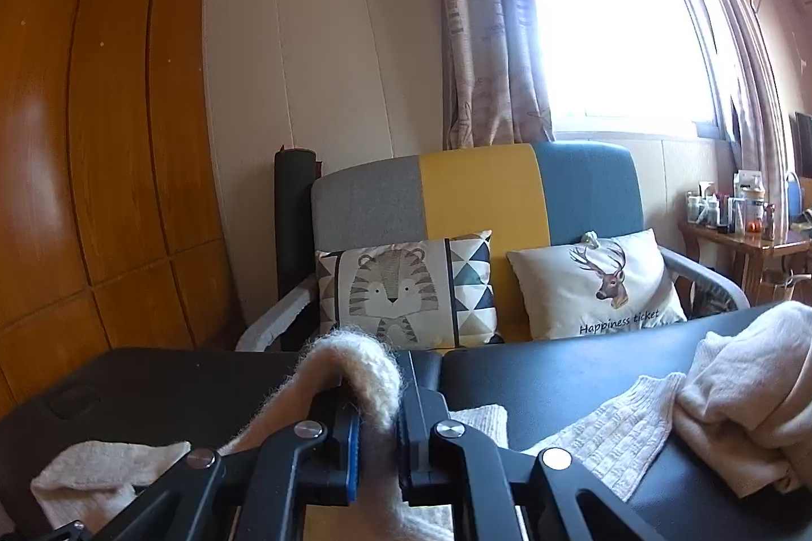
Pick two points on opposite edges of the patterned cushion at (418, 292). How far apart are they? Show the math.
True size ≈ 48.3 cm
Opposite edges: (320, 301), (491, 287)
Size in the image = √((491 - 320)² + (301 - 287)²) = 172 px
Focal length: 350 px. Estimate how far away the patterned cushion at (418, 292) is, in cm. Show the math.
Distance from the camera = focal length · true size / size in the image = 350 · 48.3 / 172 = 98.3 cm
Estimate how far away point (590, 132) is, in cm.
109.2
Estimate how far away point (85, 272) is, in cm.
72.3
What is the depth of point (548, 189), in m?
0.95
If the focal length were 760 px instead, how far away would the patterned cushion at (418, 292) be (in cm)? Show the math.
Distance from the camera = focal length · true size / size in the image = 760 · 48.3 / 172 = 213.4 cm
